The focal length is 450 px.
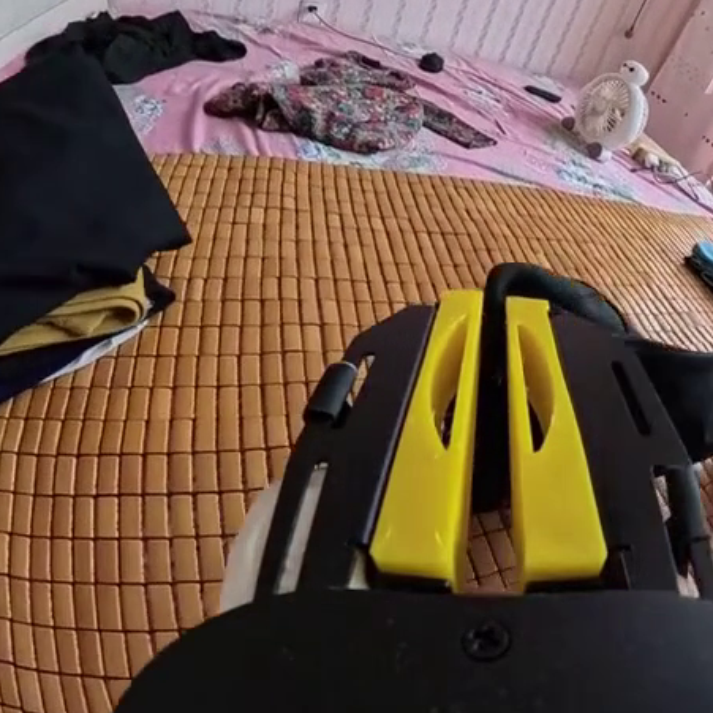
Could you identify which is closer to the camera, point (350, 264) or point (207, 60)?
point (350, 264)

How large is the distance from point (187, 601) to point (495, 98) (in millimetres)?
1632

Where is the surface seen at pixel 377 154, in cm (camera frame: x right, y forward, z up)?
(2.9, 94.5, 45.1)

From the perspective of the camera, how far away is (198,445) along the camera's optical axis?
0.477 meters

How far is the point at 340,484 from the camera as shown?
0.079 m

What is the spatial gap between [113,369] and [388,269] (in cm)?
41.9

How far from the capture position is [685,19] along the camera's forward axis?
149.3 centimetres

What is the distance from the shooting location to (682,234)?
967mm

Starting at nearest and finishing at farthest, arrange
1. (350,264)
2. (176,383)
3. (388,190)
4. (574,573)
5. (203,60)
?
(574,573) < (176,383) < (350,264) < (388,190) < (203,60)

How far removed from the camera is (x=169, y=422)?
493 millimetres

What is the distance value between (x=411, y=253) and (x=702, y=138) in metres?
1.981

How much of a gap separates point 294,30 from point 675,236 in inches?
62.26

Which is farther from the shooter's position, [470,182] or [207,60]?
[207,60]

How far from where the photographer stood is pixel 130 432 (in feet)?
1.552

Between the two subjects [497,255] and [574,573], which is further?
[497,255]

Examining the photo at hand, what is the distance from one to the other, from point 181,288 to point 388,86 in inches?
35.42

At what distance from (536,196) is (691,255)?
1.412 ft

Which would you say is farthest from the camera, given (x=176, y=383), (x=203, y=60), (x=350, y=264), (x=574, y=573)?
(x=203, y=60)

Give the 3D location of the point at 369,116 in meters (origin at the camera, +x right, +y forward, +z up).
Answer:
(0.003, 0.992, 0.575)

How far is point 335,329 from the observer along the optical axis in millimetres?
604

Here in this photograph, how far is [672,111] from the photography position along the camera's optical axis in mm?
1697

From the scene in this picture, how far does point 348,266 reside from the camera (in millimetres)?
686

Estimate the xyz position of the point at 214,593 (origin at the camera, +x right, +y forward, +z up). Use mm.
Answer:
(-144, 390, -217)
